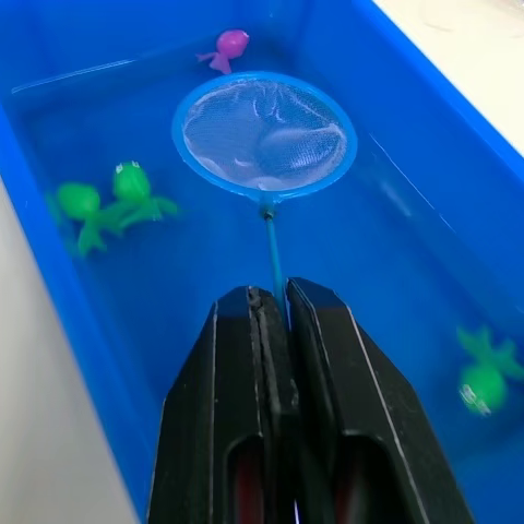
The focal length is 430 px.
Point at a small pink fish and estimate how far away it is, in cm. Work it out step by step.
Position in the image: (233, 40)
Edge pixels: (211, 67), (234, 29)
Size in pixels = √((234 − 211)² + (67 − 29)²) = 44 px
Actual size ≈ 2.5 cm
Depth = focal length × actual size / size in pixels = 430 × 2.5 / 44 = 24.4 cm
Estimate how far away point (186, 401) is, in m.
0.061
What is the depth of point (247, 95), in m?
0.182
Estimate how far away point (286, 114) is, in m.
0.181
